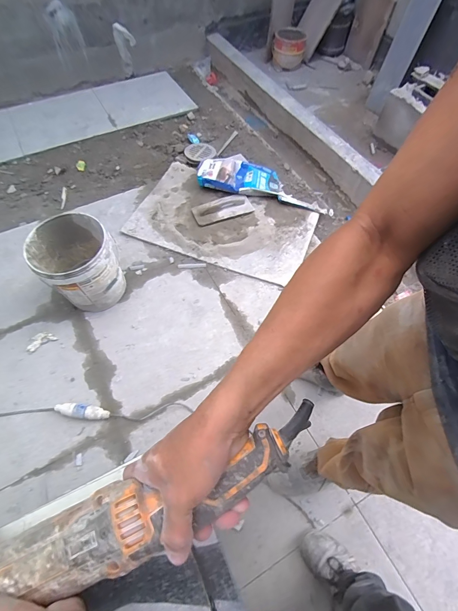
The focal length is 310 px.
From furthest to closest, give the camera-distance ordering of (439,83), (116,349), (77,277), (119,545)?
(439,83) > (116,349) > (77,277) > (119,545)

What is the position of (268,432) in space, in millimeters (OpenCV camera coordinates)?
(35, 114, 279)

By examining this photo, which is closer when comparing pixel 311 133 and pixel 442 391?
pixel 442 391

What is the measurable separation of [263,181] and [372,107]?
1.320 meters

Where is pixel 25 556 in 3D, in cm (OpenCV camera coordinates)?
(-16.2, 20.0, 24.8)

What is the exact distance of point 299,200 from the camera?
1.710m

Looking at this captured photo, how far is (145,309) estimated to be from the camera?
4.410 feet

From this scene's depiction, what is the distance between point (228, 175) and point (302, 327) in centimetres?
153.2

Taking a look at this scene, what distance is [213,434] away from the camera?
256 millimetres

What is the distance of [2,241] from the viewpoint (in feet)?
4.876

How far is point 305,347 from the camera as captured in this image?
0.282 metres

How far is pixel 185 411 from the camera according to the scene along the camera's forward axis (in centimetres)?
113.0

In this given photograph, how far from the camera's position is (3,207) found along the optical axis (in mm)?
1633

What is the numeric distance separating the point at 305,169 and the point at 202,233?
102.5 cm

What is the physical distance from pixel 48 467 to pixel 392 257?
46.86 inches

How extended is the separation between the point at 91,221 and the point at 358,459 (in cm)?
117.1

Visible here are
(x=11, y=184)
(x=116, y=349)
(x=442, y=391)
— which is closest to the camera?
(x=442, y=391)

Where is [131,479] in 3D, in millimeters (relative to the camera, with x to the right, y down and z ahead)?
(-88, 157, 283)

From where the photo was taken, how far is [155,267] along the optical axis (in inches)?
57.35

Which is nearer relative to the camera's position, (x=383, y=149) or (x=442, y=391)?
(x=442, y=391)

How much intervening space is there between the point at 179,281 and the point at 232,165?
76.6cm

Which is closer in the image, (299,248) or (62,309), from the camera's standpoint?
(62,309)

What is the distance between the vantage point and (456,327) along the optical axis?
26.4 centimetres
